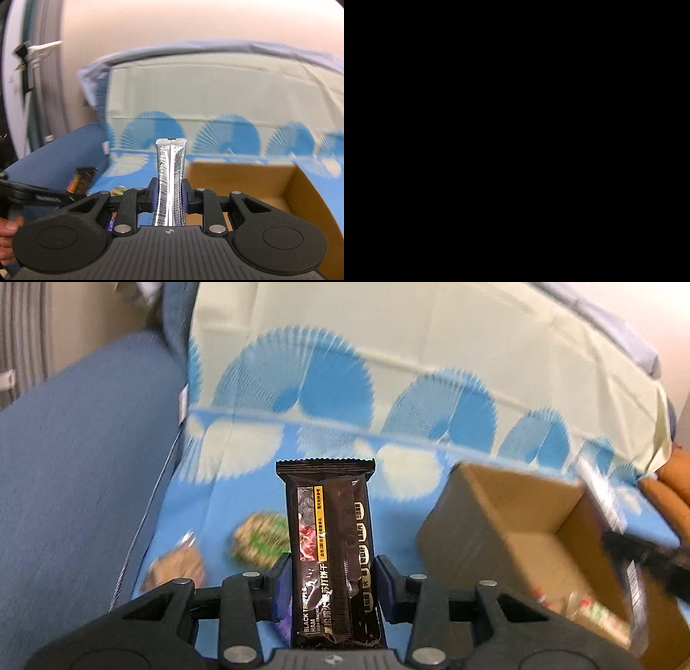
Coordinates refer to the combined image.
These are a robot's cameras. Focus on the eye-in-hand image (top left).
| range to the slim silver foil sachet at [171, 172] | 14.5 centimetres |
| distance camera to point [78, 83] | 83.0 centimetres |
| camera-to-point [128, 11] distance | 62.5 centimetres |
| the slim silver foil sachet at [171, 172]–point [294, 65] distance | 72.0 centimetres |
